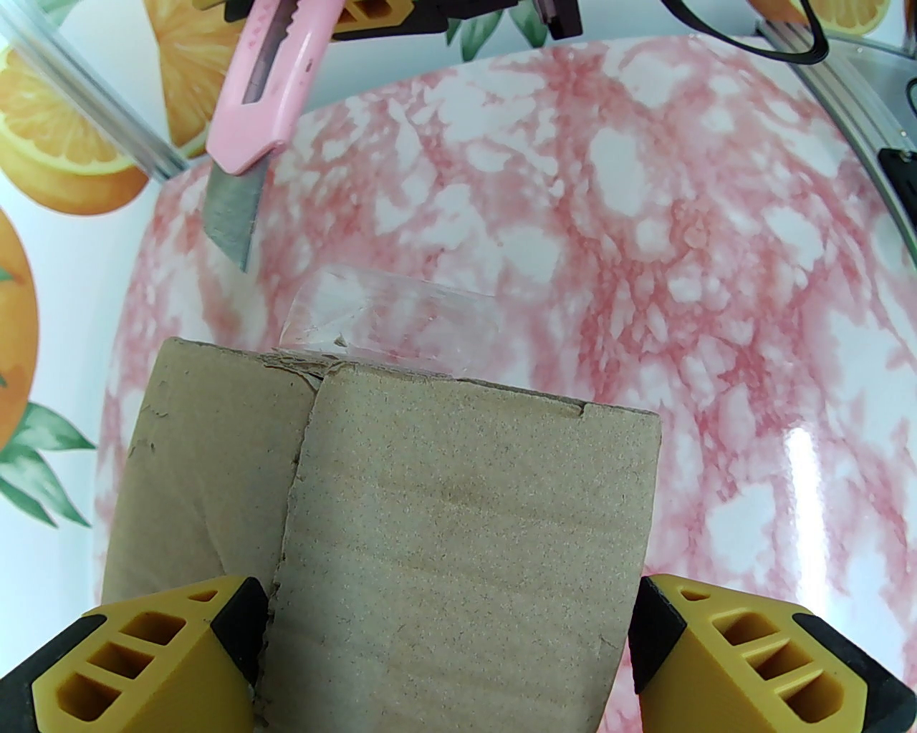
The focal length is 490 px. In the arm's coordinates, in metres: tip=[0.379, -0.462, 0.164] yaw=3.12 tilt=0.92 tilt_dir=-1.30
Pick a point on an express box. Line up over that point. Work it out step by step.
Express box: at (458, 516)
Going straight down, the gripper lands at: (420, 591)
Gap right in the picture ≈ 0.013 m
Gap up in the picture ≈ 0.014 m
Picture right, in the arm's axes = (cos(yaw), sin(yaw)) = (cos(3.12), sin(3.12)) = (-1.000, 0.022)
Picture up, in the arm's axes = (-sin(yaw), cos(yaw)) = (-0.022, -1.000)
Move = gap right × picture right + gap up × picture up = 0.013 × (-1.000, 0.022) + 0.014 × (-0.022, -1.000) = (-0.013, -0.014) m
Goal = tip + move = (0.379, -0.462) + (-0.013, -0.014) = (0.366, -0.476) m
Distance to move = √((-0.013)² + (-0.014)²) = 0.019 m
Lined up before moving (within 0.02 m)? 0.019 < 0.02, so yes
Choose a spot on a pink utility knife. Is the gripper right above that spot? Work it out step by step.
Pink utility knife: at (280, 71)
Going straight down, the gripper lands at: (420, 591)
Gap right in the picture ≈ -0.013 m
Gap up in the picture ≈ 0.102 m
Picture right, in the arm's axes = (cos(yaw), sin(yaw)) = (cos(3.12), sin(3.12)) = (-1.000, 0.022)
Picture up, in the arm's axes = (-sin(yaw), cos(yaw)) = (-0.022, -1.000)
Move = gap right × picture right + gap up × picture up = -0.013 × (-1.000, 0.022) + 0.102 × (-0.022, -1.000) = (0.011, -0.102) m
Goal = tip + move = (0.379, -0.462) + (0.011, -0.102) = (0.390, -0.564) m
Distance to move = √(0.011² + (-0.102)²) = 0.103 m
Lined up (within 0.02 m)? 0.103 ≥ 0.02, so no
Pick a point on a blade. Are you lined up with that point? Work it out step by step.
Blade: at (233, 215)
Going straight down, the gripper lands at: (420, 591)
Gap right in the picture ≈ -0.030 m
Gap up in the picture ≈ 0.075 m
Picture right, in the arm's axes = (cos(yaw), sin(yaw)) = (cos(3.12), sin(3.12)) = (-1.000, 0.022)
Picture up, in the arm's axes = (-sin(yaw), cos(yaw)) = (-0.022, -1.000)
Move = gap right × picture right + gap up × picture up = -0.030 × (-1.000, 0.022) + 0.075 × (-0.022, -1.000) = (0.028, -0.076) m
Goal = tip + move = (0.379, -0.462) + (0.028, -0.076) = (0.407, -0.538) m
Distance to move = √(0.028² + (-0.076)²) = 0.081 m
Lined up (within 0.02 m)? 0.081 ≥ 0.02, so no
